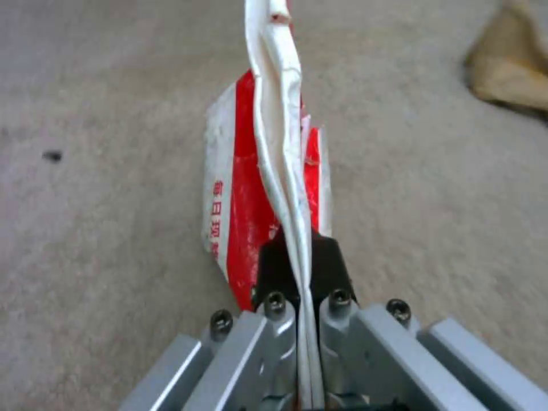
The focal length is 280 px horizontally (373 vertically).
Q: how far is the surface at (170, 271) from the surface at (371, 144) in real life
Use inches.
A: Just about 6.9 in.
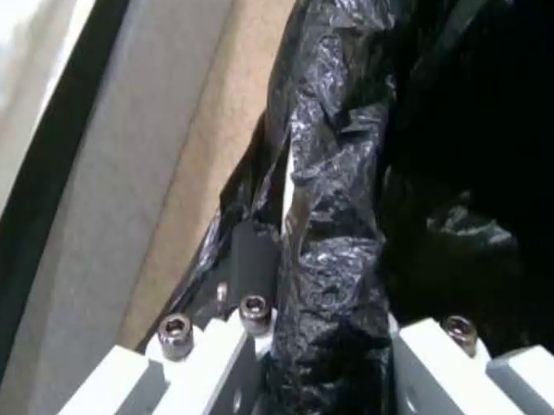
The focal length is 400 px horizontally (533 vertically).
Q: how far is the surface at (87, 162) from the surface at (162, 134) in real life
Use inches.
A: Just about 5.7 in.
